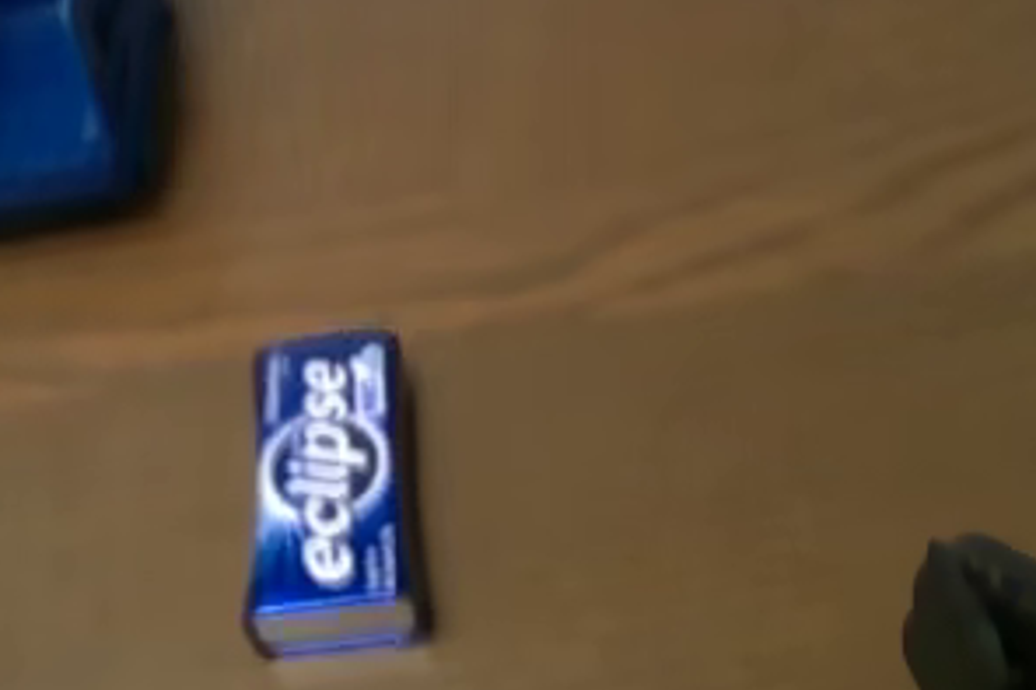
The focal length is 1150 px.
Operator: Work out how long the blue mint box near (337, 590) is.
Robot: 7.8cm
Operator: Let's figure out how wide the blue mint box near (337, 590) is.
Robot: 3.6cm
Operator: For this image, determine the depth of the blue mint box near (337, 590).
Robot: 24.6cm
